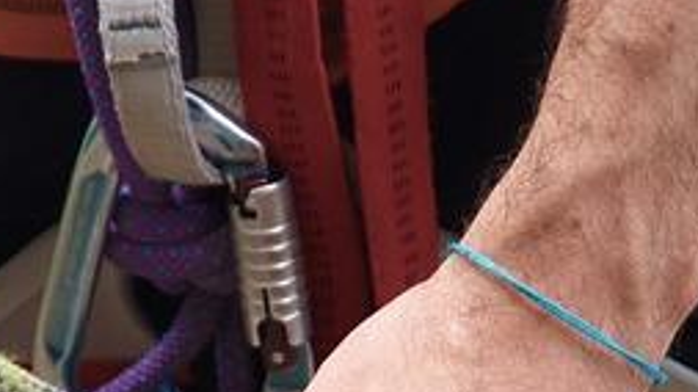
The maximum extent of the blue elastic bracelet @ (561,313) is roughly 0.072m.
The distance from the camera to the metal carabiner @ (257,280) is 1.051m.
